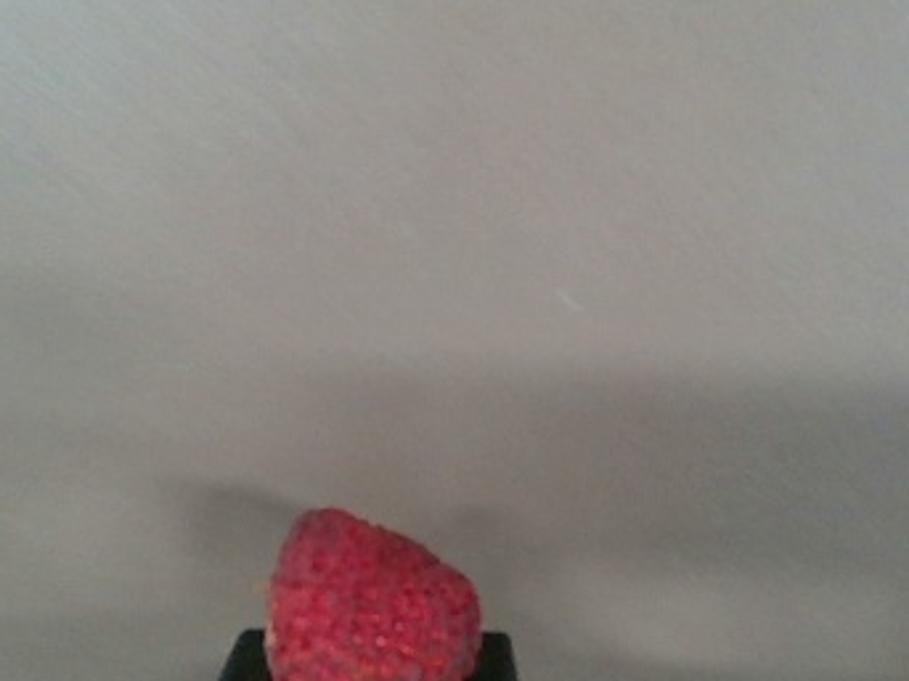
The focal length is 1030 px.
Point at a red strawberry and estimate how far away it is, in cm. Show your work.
Pixel: (372, 637)
Opposite edges: (271, 612), (467, 677)
Apparent span = √((467 − 271)² + (677 − 612)²) = 206 px
Physical span ≈ 2.9 cm
Distance from the camera = focal length × physical span ÷ apparent span = 1030 × 2.9 ÷ 206 = 14.5 cm
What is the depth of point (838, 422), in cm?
16.8
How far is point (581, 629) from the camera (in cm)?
17.2
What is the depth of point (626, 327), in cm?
16.7
